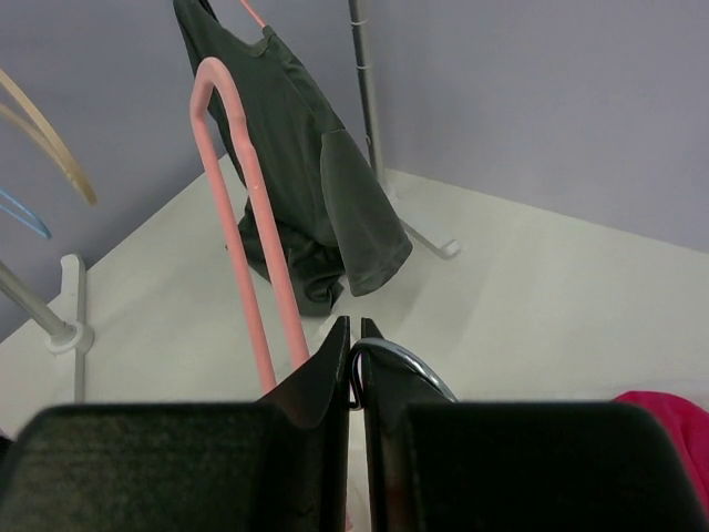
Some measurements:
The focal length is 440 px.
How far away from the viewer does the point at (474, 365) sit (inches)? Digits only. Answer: 22.1
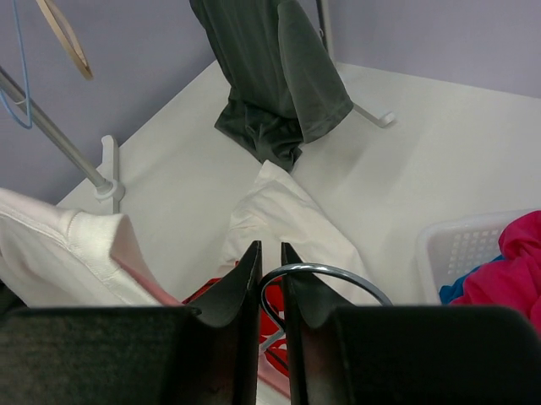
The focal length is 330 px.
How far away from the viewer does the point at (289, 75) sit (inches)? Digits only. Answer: 16.3
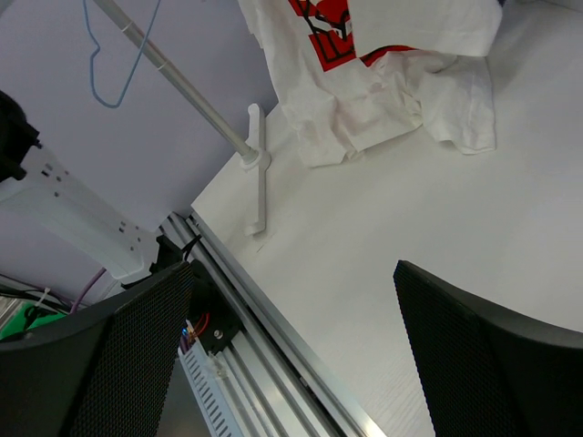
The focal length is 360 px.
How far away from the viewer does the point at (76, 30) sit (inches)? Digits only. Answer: 23.3
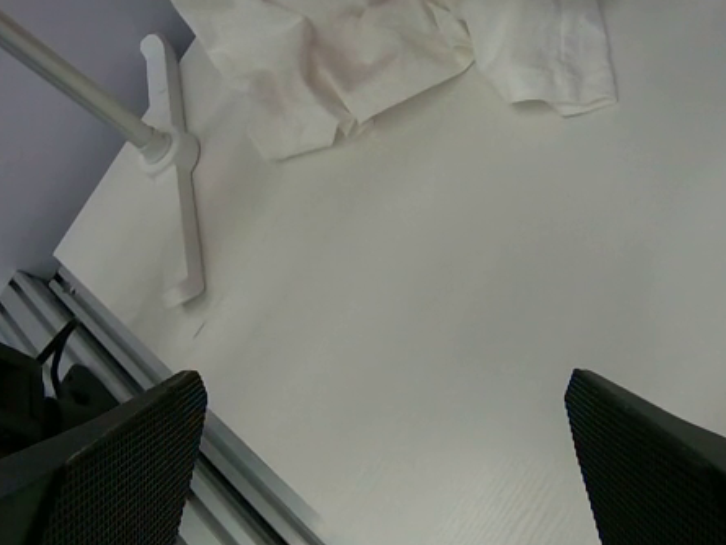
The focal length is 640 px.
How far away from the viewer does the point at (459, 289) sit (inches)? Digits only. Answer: 16.8
